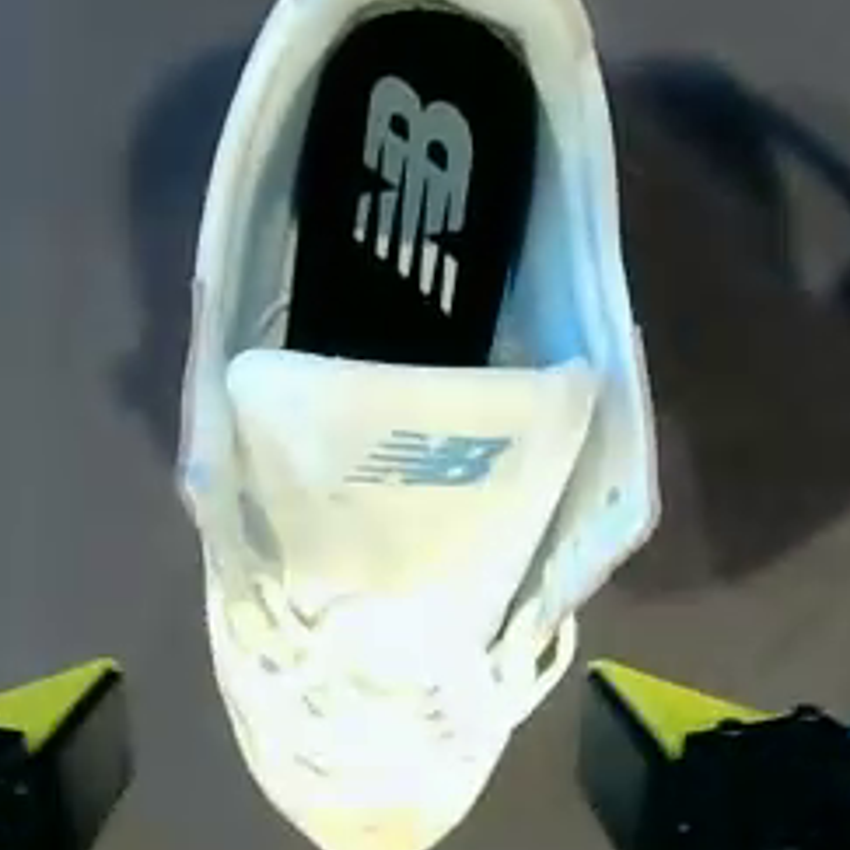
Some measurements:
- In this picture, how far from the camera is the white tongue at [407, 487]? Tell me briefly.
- It's 14.1 cm away.
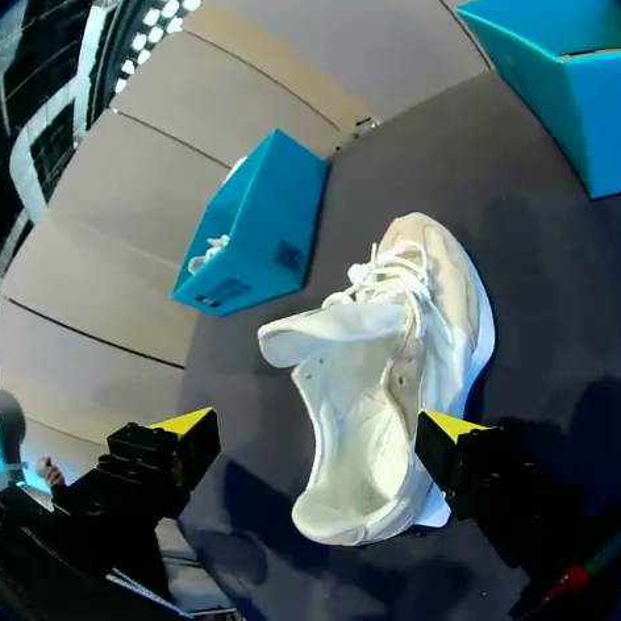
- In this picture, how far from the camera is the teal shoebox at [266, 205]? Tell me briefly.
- It's 40.8 cm away.
